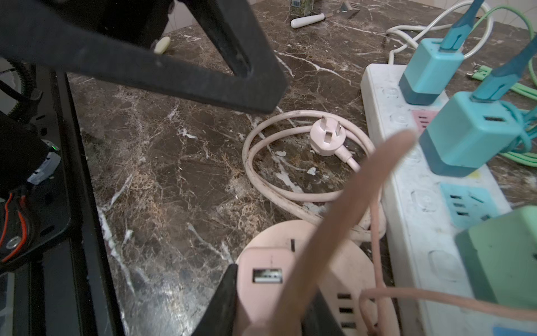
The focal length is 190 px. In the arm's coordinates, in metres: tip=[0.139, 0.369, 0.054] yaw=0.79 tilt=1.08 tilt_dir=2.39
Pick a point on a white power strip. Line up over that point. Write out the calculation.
White power strip: pixel (428, 266)
Going straight down, the gripper lands at: (266, 273)
Offset right in the picture ~ 0.099 m
Offset up in the picture ~ 0.005 m
Picture right, in the arm's axes = (cos(yaw), sin(yaw)) = (cos(0.79), sin(0.79)) = (0.704, 0.710)
Picture up, in the arm's axes = (-sin(yaw), cos(yaw)) = (-0.710, 0.704)
Move = offset right * picture right + offset up * picture up = 0.099 * (0.704, 0.710) + 0.005 * (-0.710, 0.704) = (0.066, 0.074) m
Goal = tip + move = (0.139, 0.369) + (0.066, 0.074) = (0.205, 0.443) m
Distance to move = sqrt(0.066**2 + 0.074**2) = 0.099 m
Lined up before moving (within 0.02 m)? 0.099 >= 0.02, so no
